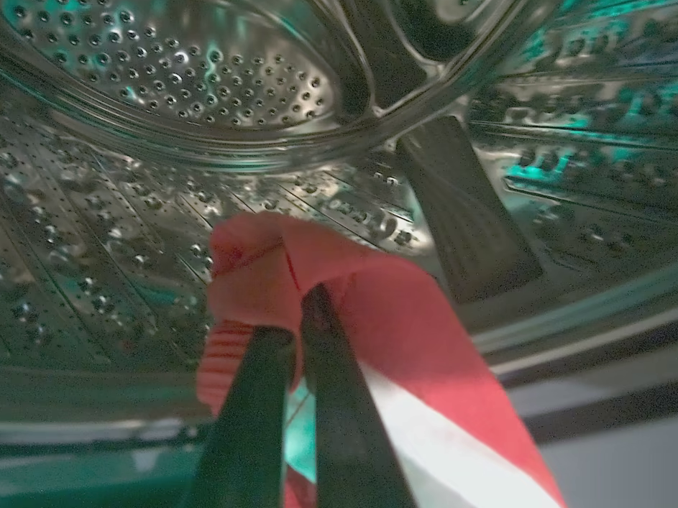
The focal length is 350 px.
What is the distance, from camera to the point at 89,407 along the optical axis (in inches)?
5.60

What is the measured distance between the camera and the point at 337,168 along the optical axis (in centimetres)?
39.8

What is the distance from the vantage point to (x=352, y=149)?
0.398 meters

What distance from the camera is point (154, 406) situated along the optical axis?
156 mm

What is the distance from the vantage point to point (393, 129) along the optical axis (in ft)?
1.265

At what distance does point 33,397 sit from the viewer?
129mm

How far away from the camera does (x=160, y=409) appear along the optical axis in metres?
0.156
